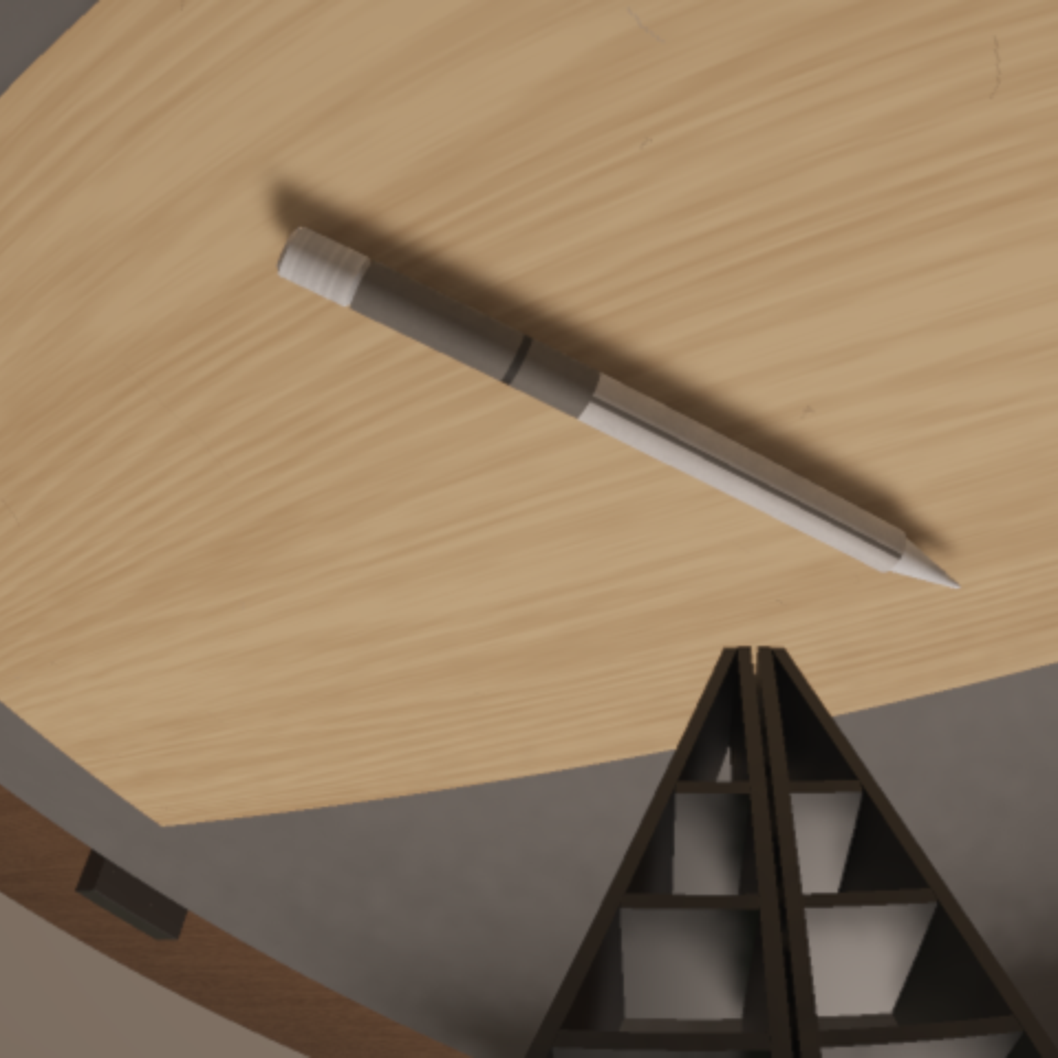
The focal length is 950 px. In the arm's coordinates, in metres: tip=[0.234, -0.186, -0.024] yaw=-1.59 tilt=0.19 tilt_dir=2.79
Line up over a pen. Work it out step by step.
Pen: at (596, 402)
Where the gripper would land: (752, 353)
Offset right in the picture ≈ -0.026 m
Offset up in the picture ≈ -0.005 m
Picture right, in the arm's axes = (cos(yaw), sin(yaw)) = (cos(-1.59), sin(-1.59)) = (-0.019, -1.000)
Picture up, in the arm's axes = (-sin(yaw), cos(yaw)) = (1.000, -0.019)
Move = offset right × picture right + offset up × picture up = -0.026 × (-0.019, -1.000) + (-0.005) × (1.000, -0.019) = (-0.005, 0.026) m
Goal = tip + move = (0.234, -0.186) + (-0.005, 0.026) = (0.229, -0.160) m
Distance to move = √((-0.005)² + 0.026²) = 0.026 m
Lined up already (within 0.02 m)? 0.026 ≥ 0.02, so no
